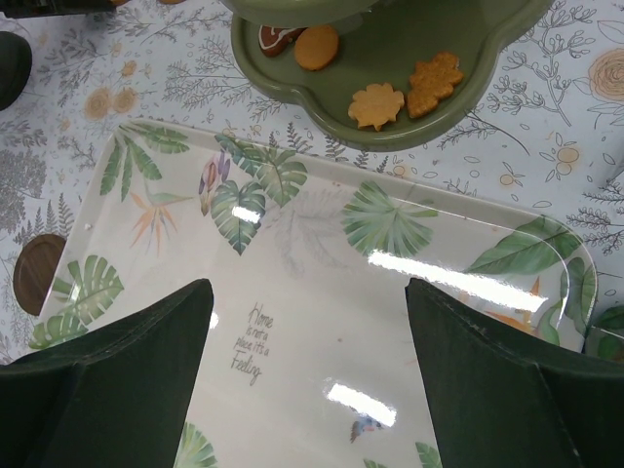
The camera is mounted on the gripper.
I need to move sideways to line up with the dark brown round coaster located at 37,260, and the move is 30.5 cm left.
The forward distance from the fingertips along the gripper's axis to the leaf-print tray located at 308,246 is 11.6 cm.
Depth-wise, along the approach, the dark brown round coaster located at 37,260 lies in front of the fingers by 16.9 cm.
